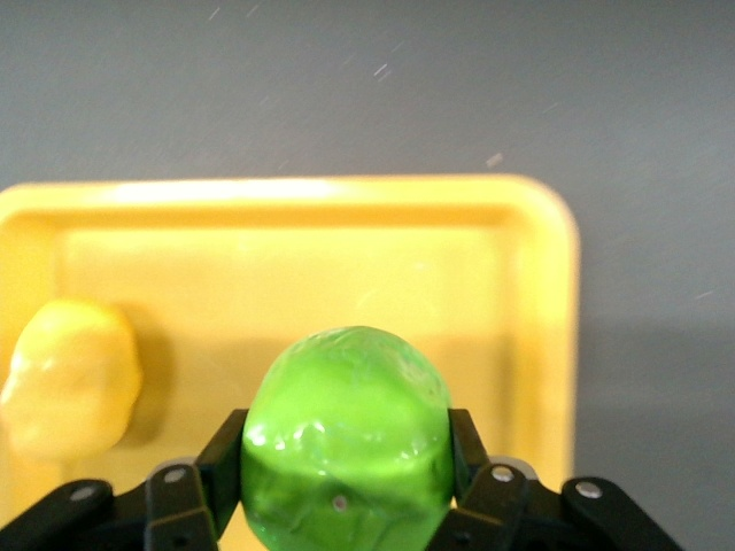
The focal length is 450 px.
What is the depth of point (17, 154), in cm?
27.6
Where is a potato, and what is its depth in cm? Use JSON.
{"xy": [69, 373], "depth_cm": 22.7}
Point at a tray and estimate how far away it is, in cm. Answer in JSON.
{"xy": [345, 258], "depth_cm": 25.6}
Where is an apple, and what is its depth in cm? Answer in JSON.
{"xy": [347, 442], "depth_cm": 12.1}
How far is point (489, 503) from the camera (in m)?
0.099
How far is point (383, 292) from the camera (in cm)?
25.5
